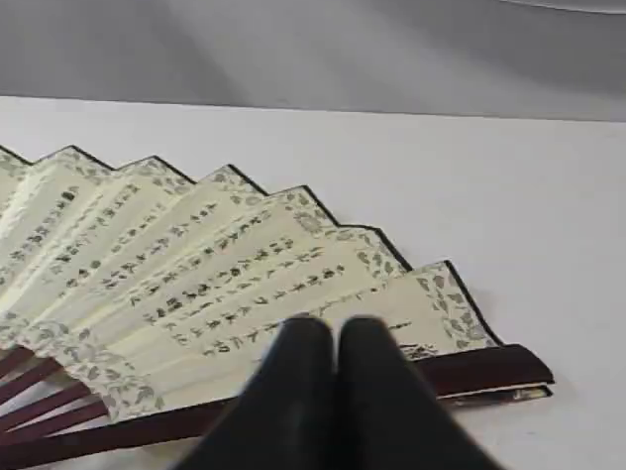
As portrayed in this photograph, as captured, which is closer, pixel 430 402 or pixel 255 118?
pixel 430 402

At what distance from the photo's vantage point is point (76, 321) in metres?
0.445

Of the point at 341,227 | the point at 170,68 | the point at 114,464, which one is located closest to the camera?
the point at 114,464

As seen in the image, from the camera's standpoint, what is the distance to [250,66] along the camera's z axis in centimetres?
147.3

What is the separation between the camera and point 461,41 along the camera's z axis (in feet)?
4.773

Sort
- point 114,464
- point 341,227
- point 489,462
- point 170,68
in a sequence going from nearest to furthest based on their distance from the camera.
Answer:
point 489,462 → point 114,464 → point 341,227 → point 170,68

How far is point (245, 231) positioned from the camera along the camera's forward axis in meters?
0.518

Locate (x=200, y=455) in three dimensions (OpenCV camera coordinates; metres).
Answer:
(-0.010, 0.020, 0.083)

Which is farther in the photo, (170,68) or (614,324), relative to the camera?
(170,68)

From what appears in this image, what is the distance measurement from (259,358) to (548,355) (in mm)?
142

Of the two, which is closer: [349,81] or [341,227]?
[341,227]

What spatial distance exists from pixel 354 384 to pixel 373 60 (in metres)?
1.411

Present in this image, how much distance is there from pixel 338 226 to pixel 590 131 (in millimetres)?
246

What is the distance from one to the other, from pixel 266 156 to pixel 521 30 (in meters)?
0.949

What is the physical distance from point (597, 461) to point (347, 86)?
3.802 feet

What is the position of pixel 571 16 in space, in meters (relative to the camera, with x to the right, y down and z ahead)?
(0.415, -0.351, 1.431)

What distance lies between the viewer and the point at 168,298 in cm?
46.2

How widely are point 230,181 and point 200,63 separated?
0.942m

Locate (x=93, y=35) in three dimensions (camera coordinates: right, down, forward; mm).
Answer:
(-351, -319, 1444)

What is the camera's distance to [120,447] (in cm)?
36.3

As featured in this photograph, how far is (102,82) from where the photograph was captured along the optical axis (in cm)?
148.3

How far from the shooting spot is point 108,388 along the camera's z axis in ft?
1.302

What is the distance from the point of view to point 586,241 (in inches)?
21.13
